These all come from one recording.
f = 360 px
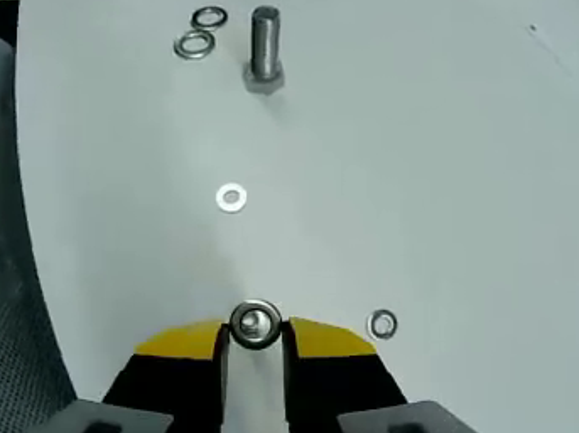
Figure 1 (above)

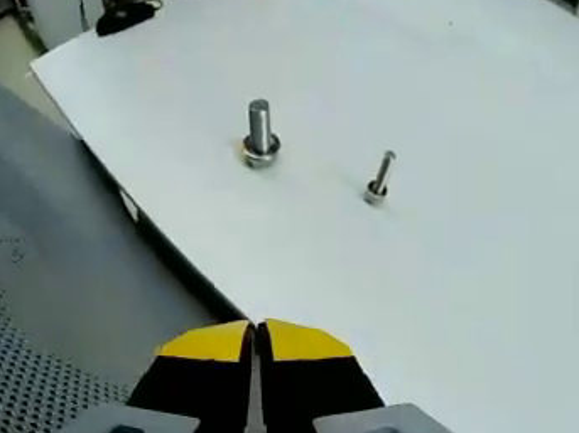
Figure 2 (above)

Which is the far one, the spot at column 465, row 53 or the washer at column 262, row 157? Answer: the spot at column 465, row 53
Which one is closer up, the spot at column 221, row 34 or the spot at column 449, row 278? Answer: the spot at column 449, row 278
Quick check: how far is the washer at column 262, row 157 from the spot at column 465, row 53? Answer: roughly 16.1 in
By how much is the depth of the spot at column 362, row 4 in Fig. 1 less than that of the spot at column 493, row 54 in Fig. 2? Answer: 6.9 in
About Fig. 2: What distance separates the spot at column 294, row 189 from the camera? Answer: roughly 13.1 in
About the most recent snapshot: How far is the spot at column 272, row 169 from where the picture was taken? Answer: roughly 13.6 in
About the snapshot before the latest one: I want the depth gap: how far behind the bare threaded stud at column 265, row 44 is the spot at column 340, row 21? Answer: roughly 3.3 in
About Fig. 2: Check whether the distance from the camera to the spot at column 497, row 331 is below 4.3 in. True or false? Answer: false
